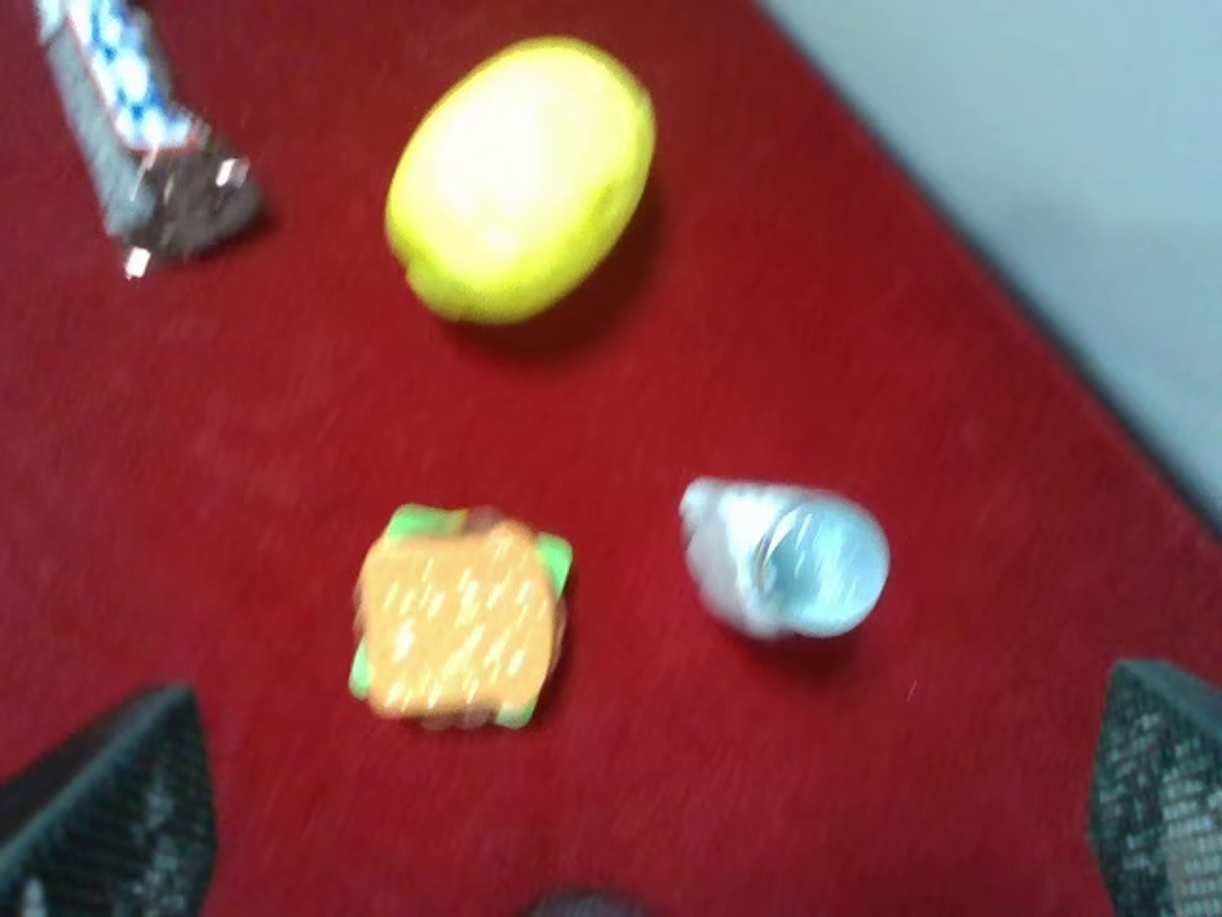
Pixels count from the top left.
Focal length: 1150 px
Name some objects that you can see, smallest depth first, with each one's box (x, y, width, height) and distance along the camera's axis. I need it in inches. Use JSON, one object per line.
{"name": "clear plastic bottle", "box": [680, 478, 210, 160], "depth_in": 11.3}
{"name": "yellow lemon", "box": [386, 36, 269, 287], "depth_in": 11.5}
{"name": "toy hamburger", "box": [349, 506, 222, 222], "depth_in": 12.4}

